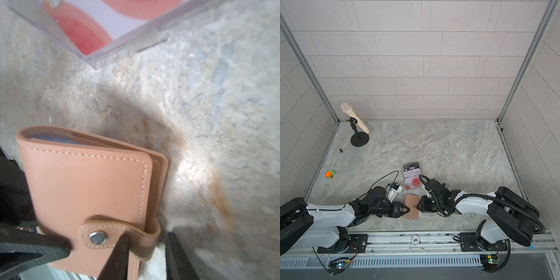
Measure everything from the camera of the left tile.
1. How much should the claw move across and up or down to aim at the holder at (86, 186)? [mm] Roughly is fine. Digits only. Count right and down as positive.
(-32, -35)
